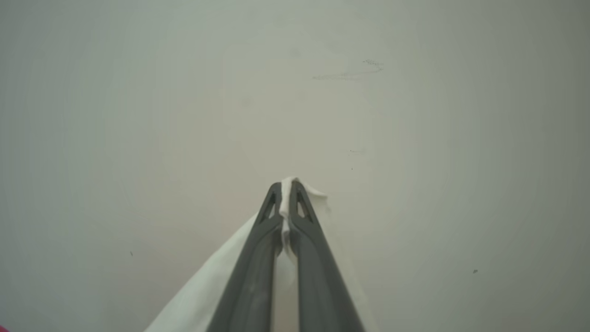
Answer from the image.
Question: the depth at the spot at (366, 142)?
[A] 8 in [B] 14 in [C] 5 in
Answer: [B]

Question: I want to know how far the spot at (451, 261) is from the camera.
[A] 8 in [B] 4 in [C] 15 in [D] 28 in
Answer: [C]

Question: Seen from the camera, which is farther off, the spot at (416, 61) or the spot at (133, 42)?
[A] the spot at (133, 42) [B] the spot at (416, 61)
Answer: [A]

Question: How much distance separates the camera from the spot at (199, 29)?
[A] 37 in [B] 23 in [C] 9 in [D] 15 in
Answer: [D]

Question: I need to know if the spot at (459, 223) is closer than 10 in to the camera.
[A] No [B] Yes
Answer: [A]

